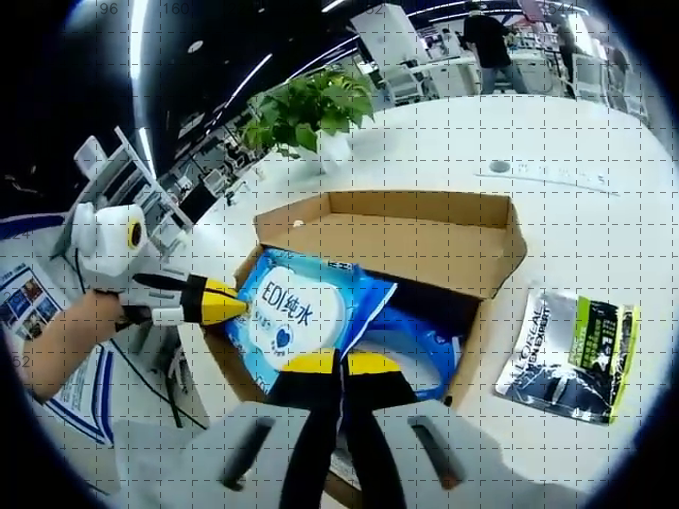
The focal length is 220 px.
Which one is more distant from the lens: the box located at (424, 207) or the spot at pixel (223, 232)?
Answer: spot at pixel (223, 232)
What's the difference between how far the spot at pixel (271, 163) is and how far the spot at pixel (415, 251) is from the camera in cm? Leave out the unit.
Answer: 105.1
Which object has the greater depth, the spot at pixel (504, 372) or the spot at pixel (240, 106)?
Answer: spot at pixel (240, 106)
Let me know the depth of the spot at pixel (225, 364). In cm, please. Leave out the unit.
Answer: 19.7
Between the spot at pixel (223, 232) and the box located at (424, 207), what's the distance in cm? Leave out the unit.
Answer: 75.7
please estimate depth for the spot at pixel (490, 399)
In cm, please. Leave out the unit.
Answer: 12.4
